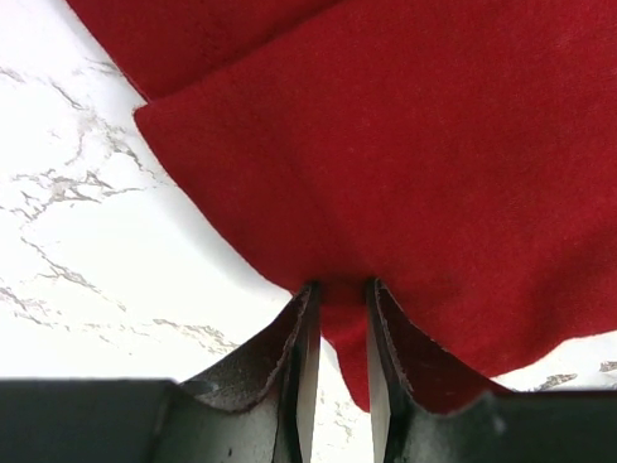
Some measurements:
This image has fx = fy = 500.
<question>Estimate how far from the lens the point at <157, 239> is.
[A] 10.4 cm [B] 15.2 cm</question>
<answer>[B] 15.2 cm</answer>
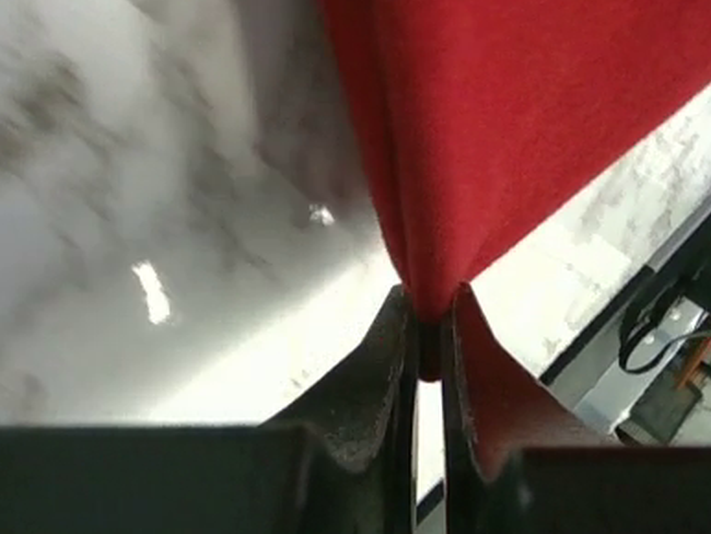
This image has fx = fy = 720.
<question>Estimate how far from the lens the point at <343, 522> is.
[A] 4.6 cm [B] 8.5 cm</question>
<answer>[A] 4.6 cm</answer>
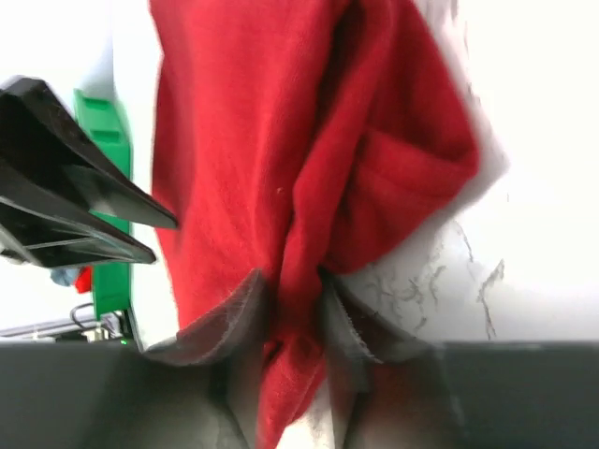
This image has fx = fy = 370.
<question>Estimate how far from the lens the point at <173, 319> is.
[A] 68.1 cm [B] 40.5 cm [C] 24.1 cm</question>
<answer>[B] 40.5 cm</answer>
